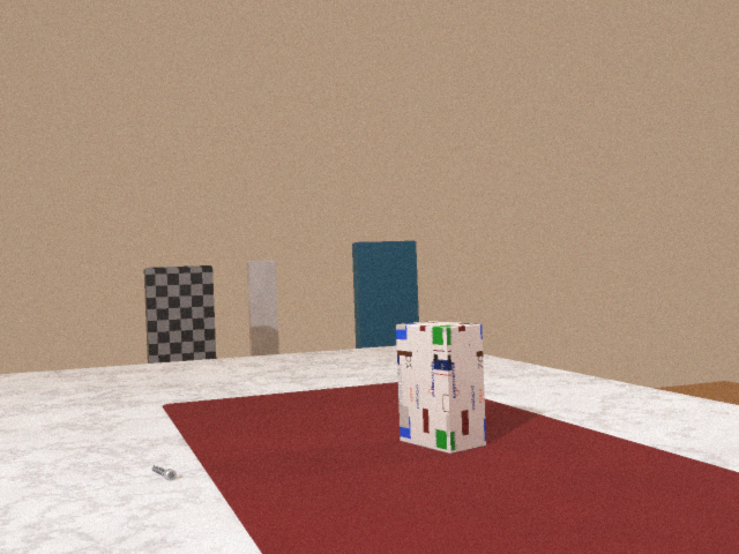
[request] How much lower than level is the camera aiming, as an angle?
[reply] 1°
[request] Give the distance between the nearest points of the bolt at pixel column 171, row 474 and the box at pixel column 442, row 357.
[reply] 7.1 in
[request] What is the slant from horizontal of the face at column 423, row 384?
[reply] 90°
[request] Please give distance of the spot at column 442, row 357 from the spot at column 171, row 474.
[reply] 8.3 in
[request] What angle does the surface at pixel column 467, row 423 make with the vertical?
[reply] 0°
